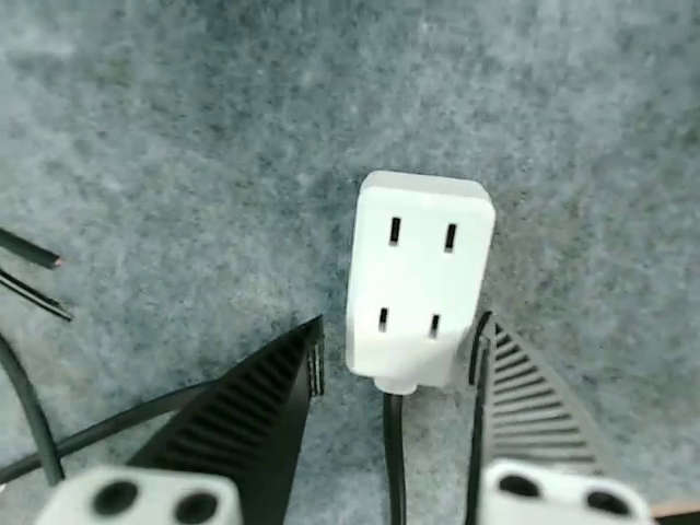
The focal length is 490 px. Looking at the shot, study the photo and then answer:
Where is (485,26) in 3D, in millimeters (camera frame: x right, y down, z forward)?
(30, -52, 110)

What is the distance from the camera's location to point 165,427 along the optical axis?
87 millimetres

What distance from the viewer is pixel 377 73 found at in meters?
0.116

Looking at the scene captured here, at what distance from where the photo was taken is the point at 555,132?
0.379 ft

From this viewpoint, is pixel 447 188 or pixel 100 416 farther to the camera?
pixel 100 416

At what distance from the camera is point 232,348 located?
5.74 inches

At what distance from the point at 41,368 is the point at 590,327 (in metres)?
0.163

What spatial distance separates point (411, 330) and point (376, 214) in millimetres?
29

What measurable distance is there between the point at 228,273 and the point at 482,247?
0.070 m

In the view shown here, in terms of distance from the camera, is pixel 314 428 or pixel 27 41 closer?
pixel 27 41

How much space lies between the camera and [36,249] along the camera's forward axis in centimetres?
14.2

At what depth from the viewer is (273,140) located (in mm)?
124

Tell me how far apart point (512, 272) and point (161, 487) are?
94 mm

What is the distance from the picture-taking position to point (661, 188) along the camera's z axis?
0.117 metres

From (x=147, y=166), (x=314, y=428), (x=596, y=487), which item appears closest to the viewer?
(x=596, y=487)

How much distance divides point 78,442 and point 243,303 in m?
0.080

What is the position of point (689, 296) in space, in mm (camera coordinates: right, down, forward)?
(85, 9, 124)

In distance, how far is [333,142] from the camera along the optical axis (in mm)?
123

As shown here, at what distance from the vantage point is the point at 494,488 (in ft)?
0.238

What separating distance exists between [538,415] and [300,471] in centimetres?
9.4

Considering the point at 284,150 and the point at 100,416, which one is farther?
the point at 100,416

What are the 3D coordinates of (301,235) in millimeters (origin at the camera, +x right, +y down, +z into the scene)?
(-13, -7, 132)

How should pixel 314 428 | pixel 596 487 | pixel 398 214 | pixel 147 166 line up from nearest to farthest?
pixel 596 487 < pixel 398 214 < pixel 147 166 < pixel 314 428
